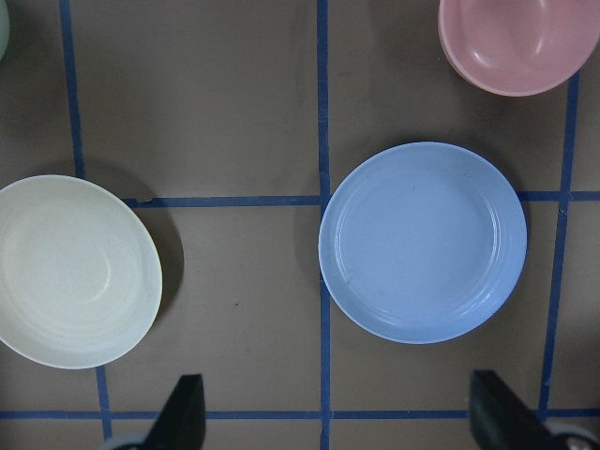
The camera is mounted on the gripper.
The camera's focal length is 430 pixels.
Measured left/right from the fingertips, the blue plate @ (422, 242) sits 11.0 cm right.
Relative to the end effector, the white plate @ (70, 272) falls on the left.
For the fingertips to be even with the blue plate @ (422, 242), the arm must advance 28.7 cm.
